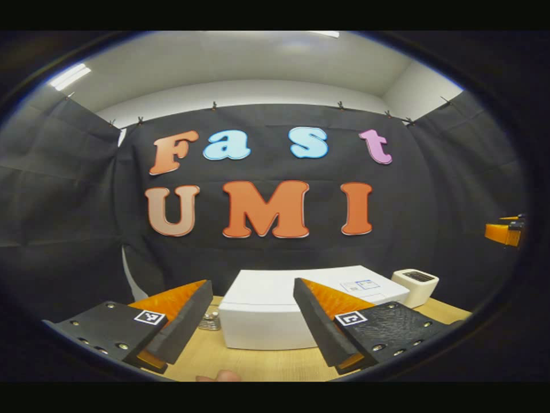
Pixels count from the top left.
How distant is the spot at (362, 255) from the spot at (209, 320) (centimetres)? No need to be exact.
I get 71 centimeters.
How distant is the spot at (224, 164) from the spot at (372, 145) (centimetres)? No need to be exact.
I get 81 centimeters.
How distant is the spot at (298, 162) from the spot at (211, 228) (centimetres)? No need to be exact.
I get 52 centimeters.
Say the depth of the spot at (224, 164). (Unit: centimetres) No need to be exact.
Somewhere near 81 centimeters.
What's the distance from my viewpoint to the spot at (372, 145) (centimetres)? No need to be exact.
The camera is 88 centimeters from the spot at (372, 145).
What's the depth of the spot at (209, 320) in this frame (centimetres)? No need to be exact.
It's 46 centimeters away.
So how far away from us is the spot at (362, 255) in this picture (centimetres)? No need to be exact.
77 centimeters or so.
